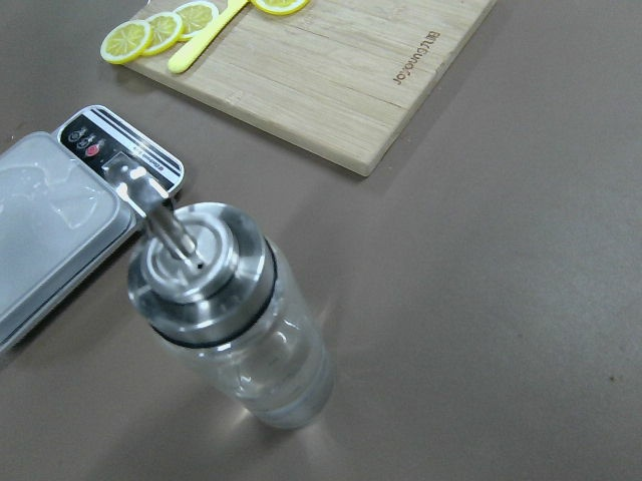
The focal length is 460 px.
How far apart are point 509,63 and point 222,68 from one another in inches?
10.18

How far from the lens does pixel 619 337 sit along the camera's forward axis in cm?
28.5

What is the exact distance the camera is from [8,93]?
1.625 feet

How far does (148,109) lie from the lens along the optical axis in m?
0.448

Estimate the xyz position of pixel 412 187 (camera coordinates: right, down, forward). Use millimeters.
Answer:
(70, -40, 360)

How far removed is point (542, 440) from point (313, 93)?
308 mm

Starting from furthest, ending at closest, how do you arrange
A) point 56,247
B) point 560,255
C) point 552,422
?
point 56,247
point 560,255
point 552,422

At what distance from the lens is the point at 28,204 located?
360 mm

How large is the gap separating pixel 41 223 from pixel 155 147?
10.6 centimetres

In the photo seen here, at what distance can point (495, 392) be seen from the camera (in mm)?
281

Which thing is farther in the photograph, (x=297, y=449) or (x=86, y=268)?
(x=86, y=268)

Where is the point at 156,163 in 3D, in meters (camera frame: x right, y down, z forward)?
(-0.137, -0.062, 0.384)

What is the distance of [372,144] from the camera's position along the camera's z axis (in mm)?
364

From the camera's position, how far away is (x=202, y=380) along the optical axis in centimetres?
31.3

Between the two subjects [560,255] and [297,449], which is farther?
[560,255]

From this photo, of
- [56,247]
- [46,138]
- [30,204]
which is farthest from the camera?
[46,138]

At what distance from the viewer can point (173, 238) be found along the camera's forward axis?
147 mm

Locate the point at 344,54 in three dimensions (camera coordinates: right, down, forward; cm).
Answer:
(2.0, -16.6, 41.8)

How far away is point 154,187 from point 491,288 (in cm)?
24.7

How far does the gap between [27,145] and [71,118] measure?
49 millimetres

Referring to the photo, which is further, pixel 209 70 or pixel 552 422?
pixel 209 70

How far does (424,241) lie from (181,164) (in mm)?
204

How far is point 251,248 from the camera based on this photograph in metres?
0.163
